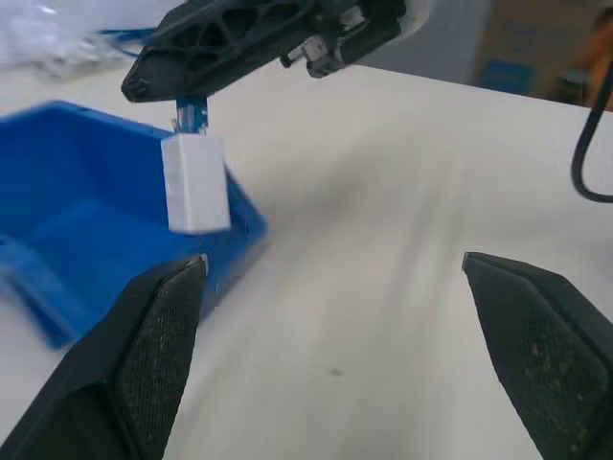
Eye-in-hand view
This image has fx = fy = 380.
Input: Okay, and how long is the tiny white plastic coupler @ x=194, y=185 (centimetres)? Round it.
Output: 4 cm
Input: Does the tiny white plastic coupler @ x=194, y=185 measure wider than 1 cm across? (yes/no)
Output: yes
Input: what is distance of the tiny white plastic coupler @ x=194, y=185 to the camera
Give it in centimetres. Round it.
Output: 14 cm
